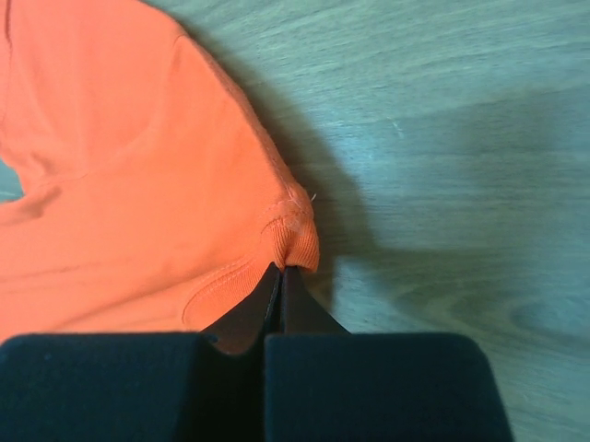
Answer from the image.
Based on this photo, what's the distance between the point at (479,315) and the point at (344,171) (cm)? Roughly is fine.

~8 cm.

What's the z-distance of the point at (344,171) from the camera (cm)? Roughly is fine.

~16 cm.

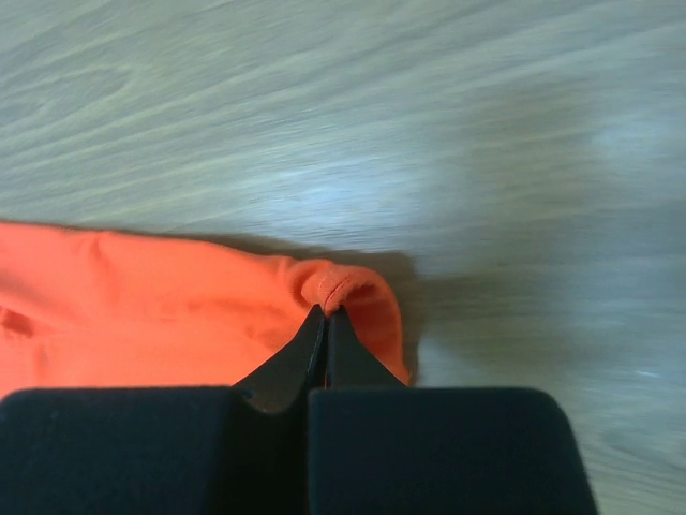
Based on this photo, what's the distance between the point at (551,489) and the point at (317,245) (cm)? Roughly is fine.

~15 cm.

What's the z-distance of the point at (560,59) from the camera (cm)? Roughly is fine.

~12 cm.

